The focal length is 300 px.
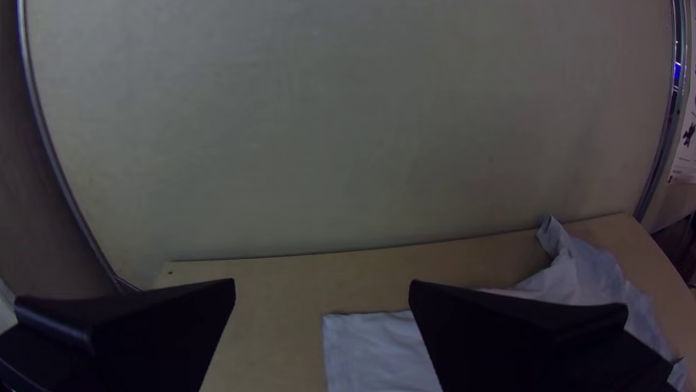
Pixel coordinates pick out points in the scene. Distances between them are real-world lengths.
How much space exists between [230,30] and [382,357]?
454 mm

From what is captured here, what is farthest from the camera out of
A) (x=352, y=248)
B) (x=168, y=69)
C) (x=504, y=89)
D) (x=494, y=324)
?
(x=352, y=248)

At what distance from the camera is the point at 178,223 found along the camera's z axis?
0.43 m

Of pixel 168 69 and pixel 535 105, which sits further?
pixel 535 105

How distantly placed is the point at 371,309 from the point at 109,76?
511 millimetres

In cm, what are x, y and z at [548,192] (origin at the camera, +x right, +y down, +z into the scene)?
(42.2, -1.3, 51.5)

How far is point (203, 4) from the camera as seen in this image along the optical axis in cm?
28.1

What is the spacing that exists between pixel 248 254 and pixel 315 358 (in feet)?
0.75

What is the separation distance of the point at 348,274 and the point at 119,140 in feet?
1.38

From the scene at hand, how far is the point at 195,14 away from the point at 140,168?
24.7cm

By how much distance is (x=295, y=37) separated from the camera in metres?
0.33

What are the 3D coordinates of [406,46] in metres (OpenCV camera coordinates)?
(0.081, -0.199, 0.353)

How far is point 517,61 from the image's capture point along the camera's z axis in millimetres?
376

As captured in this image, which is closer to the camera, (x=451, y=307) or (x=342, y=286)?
(x=451, y=307)

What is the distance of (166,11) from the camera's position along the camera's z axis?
0.27 m

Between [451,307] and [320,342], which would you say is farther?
[320,342]

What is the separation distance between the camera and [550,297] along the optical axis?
386 millimetres

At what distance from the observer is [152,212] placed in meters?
0.41

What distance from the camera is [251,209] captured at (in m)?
0.44

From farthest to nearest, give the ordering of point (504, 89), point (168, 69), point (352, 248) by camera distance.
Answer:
point (352, 248), point (504, 89), point (168, 69)

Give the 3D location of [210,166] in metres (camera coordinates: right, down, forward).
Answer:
(-0.198, -0.045, 0.395)

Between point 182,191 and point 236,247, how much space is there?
5.25 inches

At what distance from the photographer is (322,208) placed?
460mm
